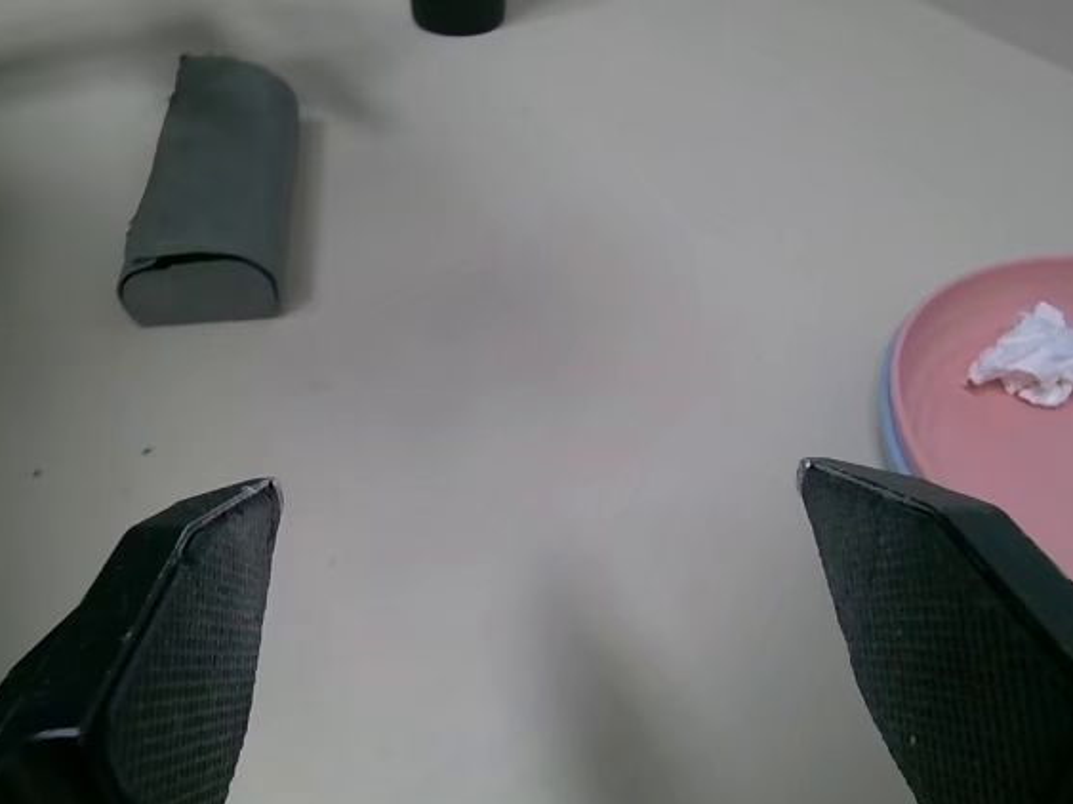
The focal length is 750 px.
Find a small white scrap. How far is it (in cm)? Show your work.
Pixel: (1037, 361)
Opposite edges: (1004, 333), (1069, 398)
Span in pixels = sqrt((1069 - 1004)**2 + (398 - 333)**2) = 92 px
True span ~ 3.2 cm
Distance from the camera = focal length * true span / span in pixels = 750 * 3.2 / 92 = 26.1 cm
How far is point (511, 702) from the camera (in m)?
0.204
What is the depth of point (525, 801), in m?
0.189
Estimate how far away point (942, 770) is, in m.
0.071
